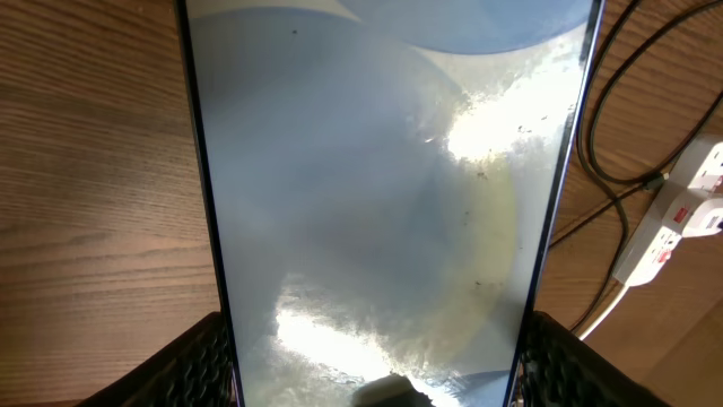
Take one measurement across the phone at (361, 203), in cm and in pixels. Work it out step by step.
True size ≈ 8.0 cm
Opposite edges: (206, 203), (556, 203)
Apparent size = 556 − 206 = 350 px
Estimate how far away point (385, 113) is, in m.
0.077
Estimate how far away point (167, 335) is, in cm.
31.8
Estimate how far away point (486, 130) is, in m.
0.079
